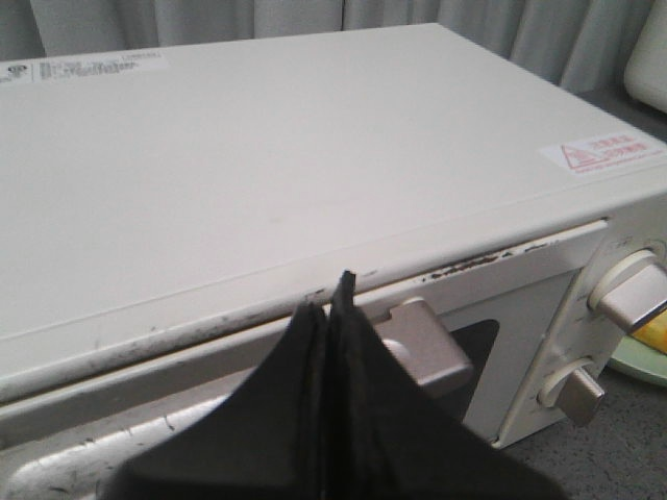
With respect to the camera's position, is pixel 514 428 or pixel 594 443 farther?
pixel 594 443

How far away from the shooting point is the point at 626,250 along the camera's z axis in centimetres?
21.2

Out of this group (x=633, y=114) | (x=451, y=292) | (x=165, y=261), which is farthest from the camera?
(x=633, y=114)

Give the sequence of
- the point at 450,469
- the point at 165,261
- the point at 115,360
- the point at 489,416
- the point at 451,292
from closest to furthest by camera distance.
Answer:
the point at 450,469
the point at 115,360
the point at 165,261
the point at 451,292
the point at 489,416

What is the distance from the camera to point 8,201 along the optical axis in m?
0.167

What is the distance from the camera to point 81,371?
119 mm

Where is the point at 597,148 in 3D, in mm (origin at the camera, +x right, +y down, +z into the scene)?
(112, -33, 218)

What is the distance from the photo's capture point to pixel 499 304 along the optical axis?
195 mm

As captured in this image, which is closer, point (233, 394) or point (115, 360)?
point (233, 394)

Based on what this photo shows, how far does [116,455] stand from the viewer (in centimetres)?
11.8

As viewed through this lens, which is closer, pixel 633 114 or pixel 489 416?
pixel 489 416

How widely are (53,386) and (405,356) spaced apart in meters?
0.088

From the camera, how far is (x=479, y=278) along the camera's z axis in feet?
0.561

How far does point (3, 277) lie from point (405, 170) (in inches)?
5.31

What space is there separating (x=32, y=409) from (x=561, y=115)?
0.239 m

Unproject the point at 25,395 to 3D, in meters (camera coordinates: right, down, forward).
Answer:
(-0.069, 0.038, 0.116)

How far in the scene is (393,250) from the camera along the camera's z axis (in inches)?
6.14

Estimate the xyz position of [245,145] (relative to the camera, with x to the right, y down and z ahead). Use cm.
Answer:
(-3.6, -3.3, 20.5)

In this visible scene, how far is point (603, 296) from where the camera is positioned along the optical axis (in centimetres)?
22.0

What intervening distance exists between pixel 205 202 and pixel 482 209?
0.309 feet

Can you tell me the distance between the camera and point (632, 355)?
1.257 feet

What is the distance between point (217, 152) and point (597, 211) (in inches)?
5.63

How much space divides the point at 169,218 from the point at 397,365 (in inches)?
3.93
